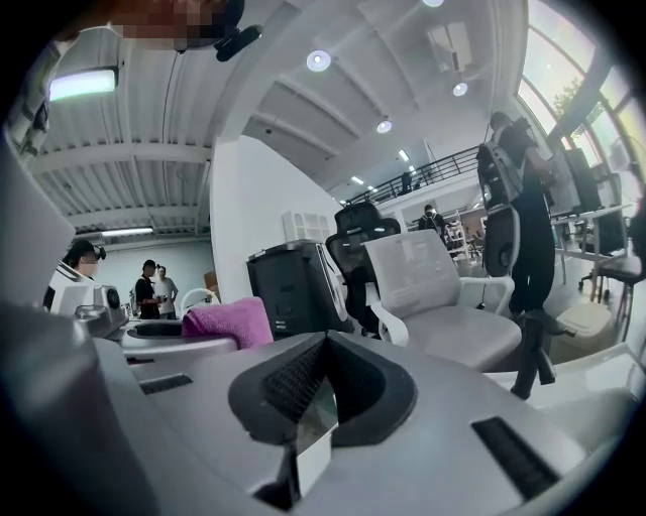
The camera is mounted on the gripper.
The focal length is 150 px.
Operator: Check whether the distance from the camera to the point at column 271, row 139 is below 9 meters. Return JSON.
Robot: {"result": true}
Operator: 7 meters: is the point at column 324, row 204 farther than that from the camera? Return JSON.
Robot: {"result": false}
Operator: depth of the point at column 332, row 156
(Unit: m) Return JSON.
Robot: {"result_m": 5.89}
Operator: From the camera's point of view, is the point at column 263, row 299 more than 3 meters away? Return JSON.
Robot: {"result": false}
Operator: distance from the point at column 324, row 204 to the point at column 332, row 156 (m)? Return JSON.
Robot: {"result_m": 3.92}
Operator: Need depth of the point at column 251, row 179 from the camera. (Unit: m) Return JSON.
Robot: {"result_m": 2.26}
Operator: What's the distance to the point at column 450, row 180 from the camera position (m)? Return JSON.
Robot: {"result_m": 3.69}
